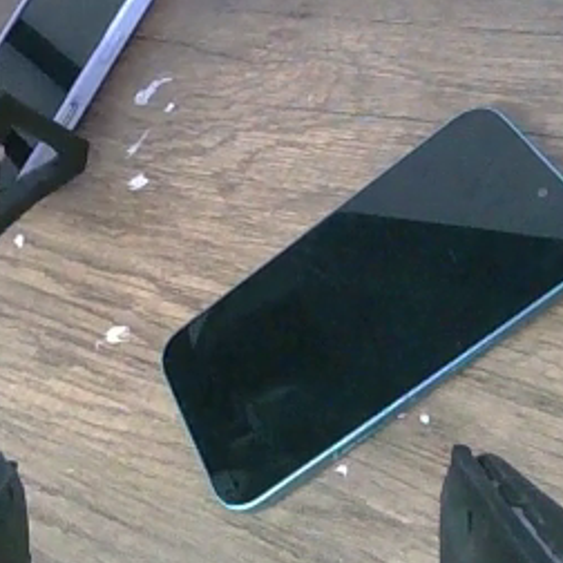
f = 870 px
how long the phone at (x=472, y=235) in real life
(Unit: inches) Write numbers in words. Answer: Six inches.
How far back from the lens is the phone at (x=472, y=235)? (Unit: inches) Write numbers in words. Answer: Eleven inches.
